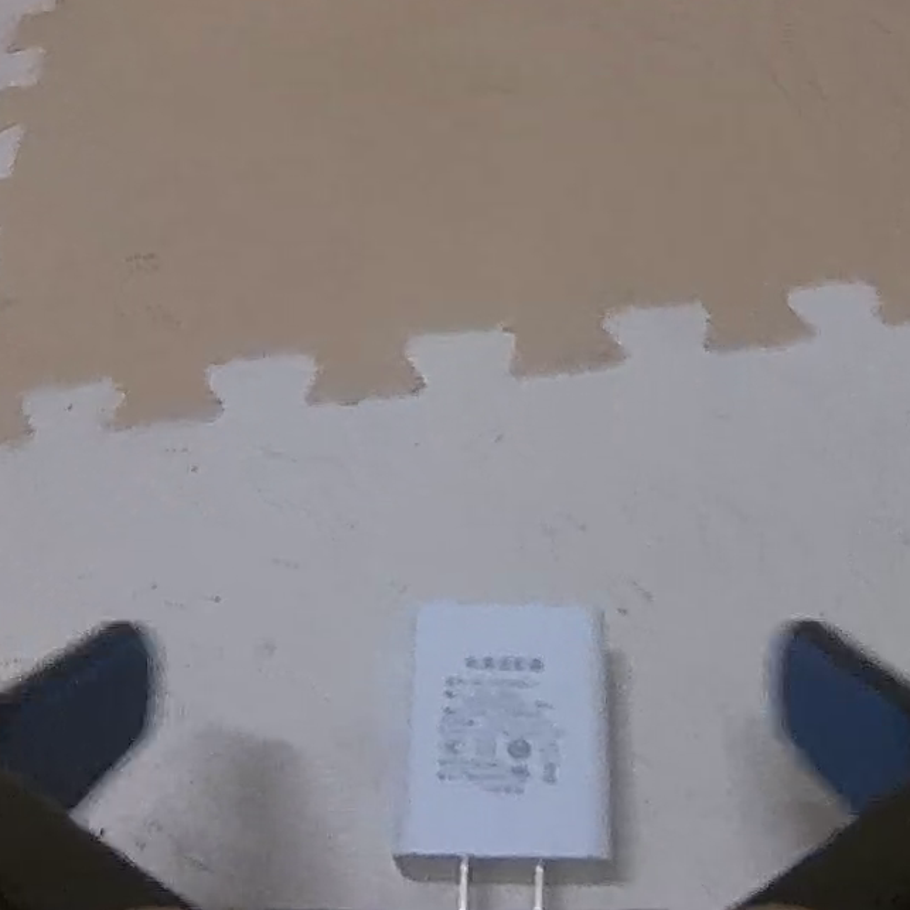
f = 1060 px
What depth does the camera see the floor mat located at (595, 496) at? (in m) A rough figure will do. approx. 0.22 m
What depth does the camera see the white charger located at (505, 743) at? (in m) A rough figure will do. approx. 0.17 m
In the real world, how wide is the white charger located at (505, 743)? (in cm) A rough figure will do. approx. 3 cm
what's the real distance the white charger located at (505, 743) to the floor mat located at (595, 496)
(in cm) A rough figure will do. approx. 7 cm
